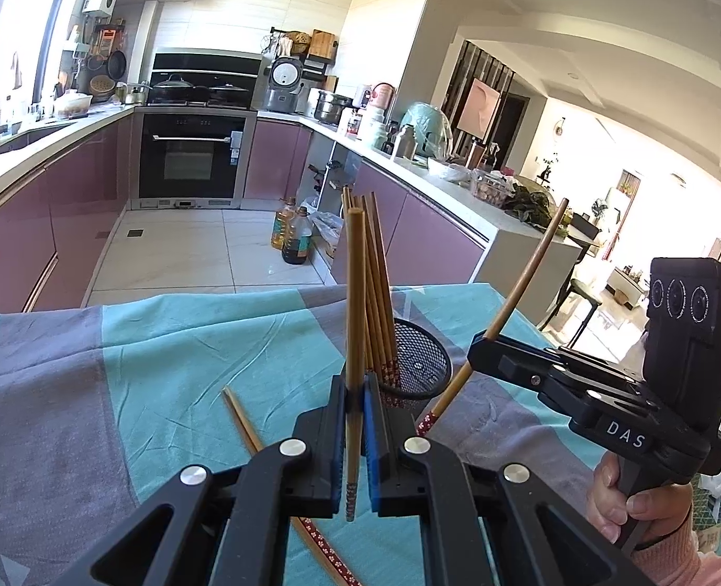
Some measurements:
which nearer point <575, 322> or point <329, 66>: point <329, 66>
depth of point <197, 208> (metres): 2.2
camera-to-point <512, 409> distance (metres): 0.4
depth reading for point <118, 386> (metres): 0.2
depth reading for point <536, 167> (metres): 4.1
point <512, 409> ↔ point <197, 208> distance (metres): 2.4
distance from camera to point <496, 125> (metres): 3.6
